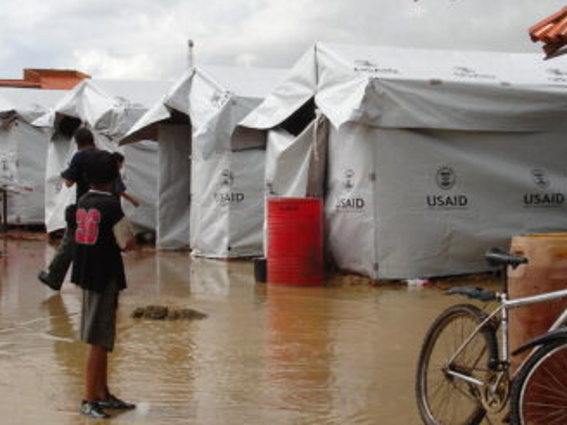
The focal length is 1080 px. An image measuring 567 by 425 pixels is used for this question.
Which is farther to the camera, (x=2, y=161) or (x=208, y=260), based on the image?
(x=2, y=161)

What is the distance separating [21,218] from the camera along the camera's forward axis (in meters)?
22.2

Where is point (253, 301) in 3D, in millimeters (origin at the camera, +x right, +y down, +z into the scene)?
(-321, 946, 11512)

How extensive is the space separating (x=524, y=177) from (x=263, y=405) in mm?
7728

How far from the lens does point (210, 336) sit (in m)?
9.29

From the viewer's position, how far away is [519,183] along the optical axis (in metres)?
13.6

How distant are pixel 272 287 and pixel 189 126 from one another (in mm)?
5819

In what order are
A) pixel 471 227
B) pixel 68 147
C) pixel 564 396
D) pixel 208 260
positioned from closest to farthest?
pixel 564 396, pixel 471 227, pixel 208 260, pixel 68 147

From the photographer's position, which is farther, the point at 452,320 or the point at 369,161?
the point at 369,161

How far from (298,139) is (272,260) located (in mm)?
1841

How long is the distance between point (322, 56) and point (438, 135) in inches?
71.6

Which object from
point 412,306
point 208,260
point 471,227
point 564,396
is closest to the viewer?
point 564,396

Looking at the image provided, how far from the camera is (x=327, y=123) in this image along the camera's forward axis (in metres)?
13.8

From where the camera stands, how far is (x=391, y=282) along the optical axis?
12.8 m

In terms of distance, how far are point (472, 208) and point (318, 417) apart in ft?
23.7

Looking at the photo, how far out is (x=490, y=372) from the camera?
5634mm

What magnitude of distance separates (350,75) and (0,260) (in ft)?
20.9

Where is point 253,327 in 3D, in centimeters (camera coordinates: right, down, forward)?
(-27, 104, 976)

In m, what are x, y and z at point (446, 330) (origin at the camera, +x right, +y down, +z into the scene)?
(0.92, 0.67, 6.11)

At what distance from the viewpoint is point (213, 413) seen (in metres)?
6.55

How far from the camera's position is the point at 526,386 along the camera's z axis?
528 centimetres

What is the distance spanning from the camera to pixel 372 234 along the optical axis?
502 inches
